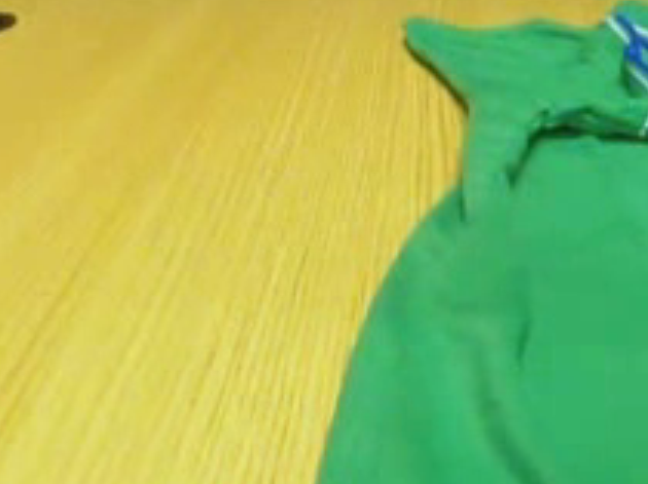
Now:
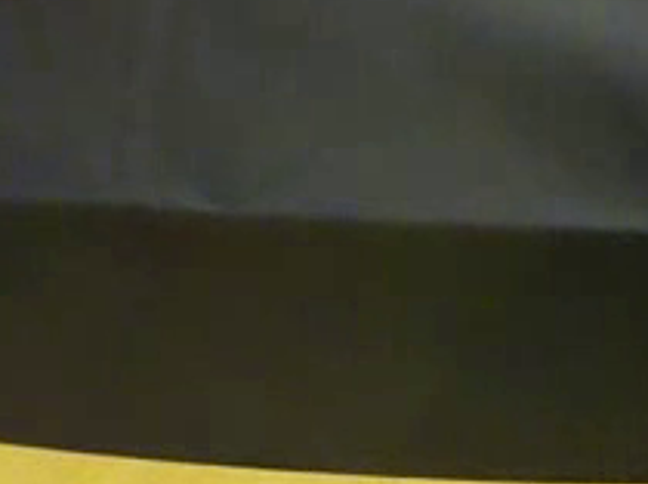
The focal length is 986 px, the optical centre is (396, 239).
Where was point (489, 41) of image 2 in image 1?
out of view
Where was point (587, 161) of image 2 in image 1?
out of view
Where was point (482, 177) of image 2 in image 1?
out of view
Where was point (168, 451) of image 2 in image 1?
out of view
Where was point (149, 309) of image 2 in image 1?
out of view
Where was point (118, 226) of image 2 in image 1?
out of view
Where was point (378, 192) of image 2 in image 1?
out of view
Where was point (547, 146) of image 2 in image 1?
out of view
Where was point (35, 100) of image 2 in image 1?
out of view
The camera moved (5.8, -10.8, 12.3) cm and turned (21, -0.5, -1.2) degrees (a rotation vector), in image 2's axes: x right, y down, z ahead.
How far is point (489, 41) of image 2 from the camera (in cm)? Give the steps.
Match in image 1: out of view, so can't triangulate
Depth by eye ≈ 52.3 cm
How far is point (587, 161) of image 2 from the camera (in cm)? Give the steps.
Match in image 1: out of view, so can't triangulate
Depth by eye ≈ 52.2 cm
